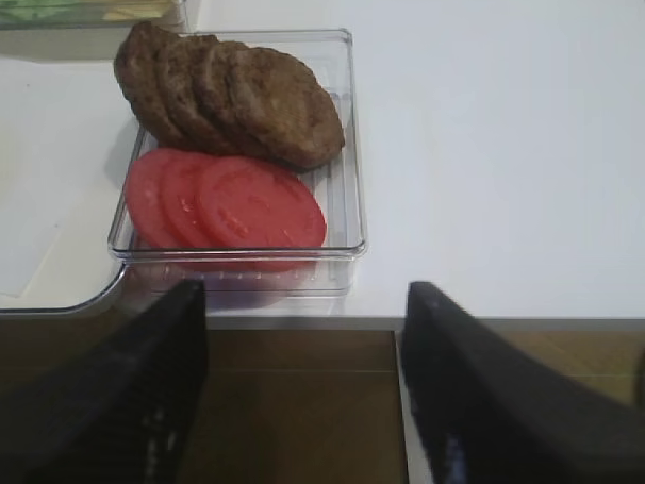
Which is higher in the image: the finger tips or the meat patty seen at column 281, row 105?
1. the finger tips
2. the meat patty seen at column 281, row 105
2
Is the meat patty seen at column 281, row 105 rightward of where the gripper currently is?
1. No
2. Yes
1
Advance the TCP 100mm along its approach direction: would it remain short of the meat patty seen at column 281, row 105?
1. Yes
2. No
1
